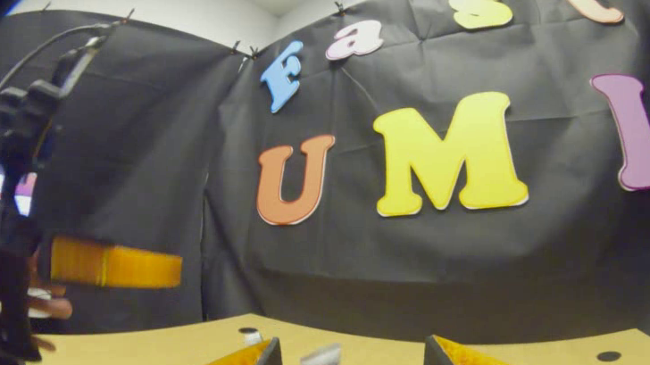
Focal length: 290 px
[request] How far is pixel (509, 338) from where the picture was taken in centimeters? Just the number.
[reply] 41.2
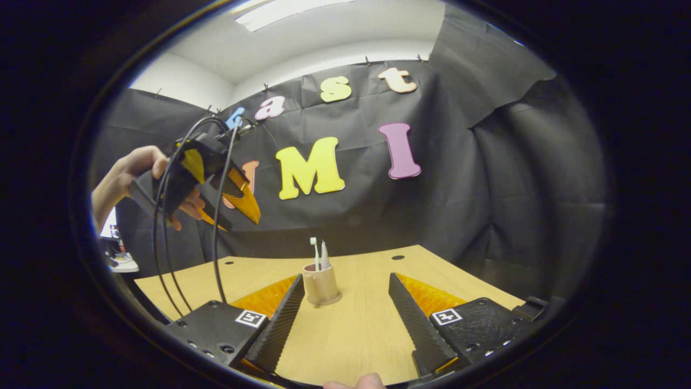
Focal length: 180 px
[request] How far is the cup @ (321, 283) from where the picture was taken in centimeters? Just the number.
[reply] 36.3
